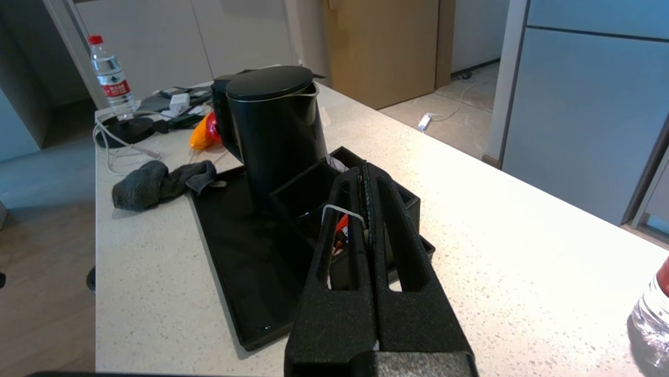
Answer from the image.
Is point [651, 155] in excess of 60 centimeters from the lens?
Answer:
Yep.
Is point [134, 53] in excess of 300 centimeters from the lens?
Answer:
Nope.
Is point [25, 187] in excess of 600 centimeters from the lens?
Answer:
Nope.
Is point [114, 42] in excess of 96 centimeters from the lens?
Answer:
Yep.
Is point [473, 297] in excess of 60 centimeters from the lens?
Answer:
Nope.
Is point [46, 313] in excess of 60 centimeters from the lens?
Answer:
Yep.
